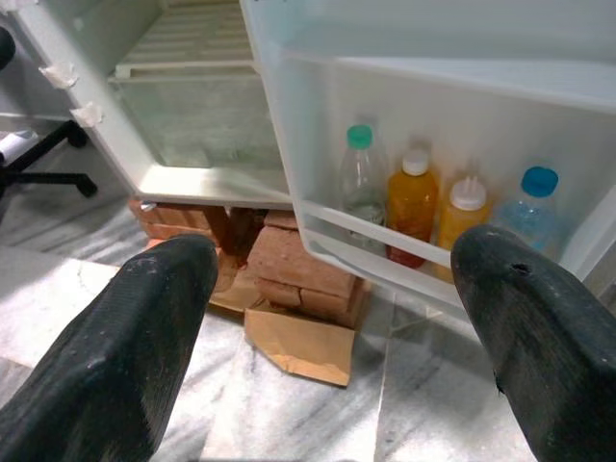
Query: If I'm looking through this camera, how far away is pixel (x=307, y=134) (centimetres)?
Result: 48.8 cm
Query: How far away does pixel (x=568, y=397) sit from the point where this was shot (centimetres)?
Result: 6.0 cm
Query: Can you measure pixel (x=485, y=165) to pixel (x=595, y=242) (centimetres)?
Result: 13.6 cm
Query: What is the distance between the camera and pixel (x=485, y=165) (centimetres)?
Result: 40.9 cm
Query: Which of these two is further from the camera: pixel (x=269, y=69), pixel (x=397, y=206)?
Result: pixel (x=397, y=206)
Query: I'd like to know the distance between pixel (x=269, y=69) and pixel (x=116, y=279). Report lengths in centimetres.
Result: 37.3 cm
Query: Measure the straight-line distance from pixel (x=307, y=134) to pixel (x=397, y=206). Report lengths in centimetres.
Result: 14.2 cm
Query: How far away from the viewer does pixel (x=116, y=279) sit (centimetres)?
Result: 7.0 cm
